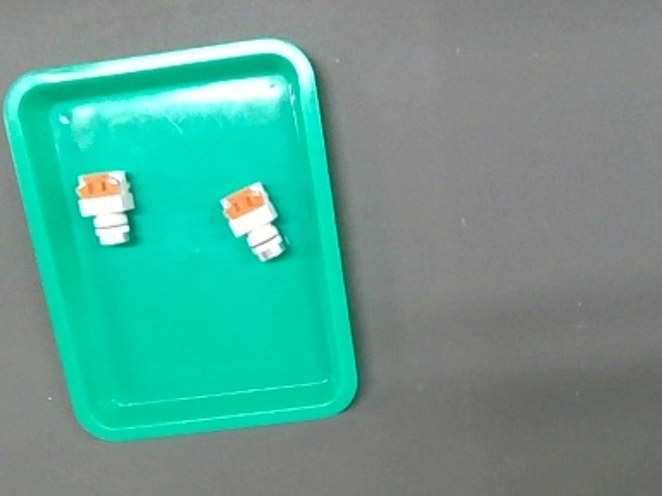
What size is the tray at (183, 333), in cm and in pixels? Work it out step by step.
Physical size ≈ 33.0 cm
Opposite edges: (154, 56), (207, 429)
Size in the image = √((207 − 154)² + (429 − 56)²) = 377 px
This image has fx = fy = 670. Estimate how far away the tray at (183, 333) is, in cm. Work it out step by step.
Depth = focal length × physical size / size in the image = 670 × 33.0 / 377 = 58.6 cm
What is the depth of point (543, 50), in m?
0.563
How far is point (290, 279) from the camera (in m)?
0.609
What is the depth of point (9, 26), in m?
0.566
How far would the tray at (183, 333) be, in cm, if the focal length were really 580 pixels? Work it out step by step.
Depth = focal length × physical size / size in the image = 580 × 33.0 / 377 = 50.8 cm
